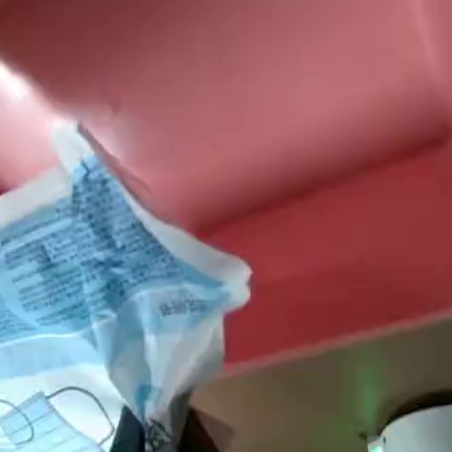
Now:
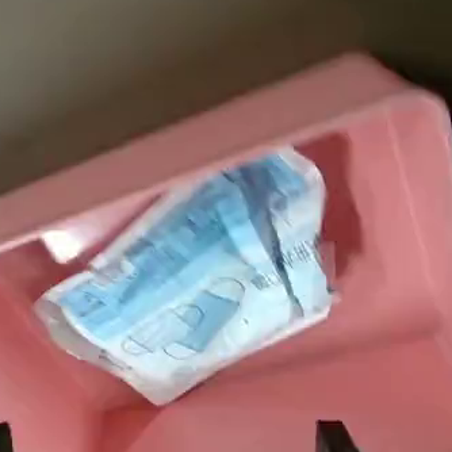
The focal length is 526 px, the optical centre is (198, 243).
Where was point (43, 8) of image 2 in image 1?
out of view
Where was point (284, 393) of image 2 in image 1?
[255, 244]
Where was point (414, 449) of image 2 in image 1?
[420, 300]
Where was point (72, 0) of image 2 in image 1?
out of view
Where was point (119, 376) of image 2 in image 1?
hidden
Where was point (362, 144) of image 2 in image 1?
out of view
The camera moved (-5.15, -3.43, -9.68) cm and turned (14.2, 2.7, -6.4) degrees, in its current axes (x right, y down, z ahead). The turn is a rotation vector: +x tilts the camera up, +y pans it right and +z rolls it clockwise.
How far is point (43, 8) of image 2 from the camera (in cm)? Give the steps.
Same point in image 1: out of view, so can't triangulate
Estimated depth ≈ 28.7 cm
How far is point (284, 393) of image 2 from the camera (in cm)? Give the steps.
Same point in image 1: (255, 244)
Lens distortion: small
Corrected for the turn = (255, 244) rotated by (-14.2, -2.7, 6.4) degrees = (223, 382)
Disparity in x = 223 − 284 = -61 px
Pixels from centre = 223 − 198 = 25 px
Depth = (focal length × move right − pixels from centre × move ahead) ÷ disparity = (526 × (-5.15) − 25 × (-9.68)) ÷ (-61) = (-2708.9 − (-242)) ÷ (-61) = -2466.9 ÷ (-61) = 40.4 cm
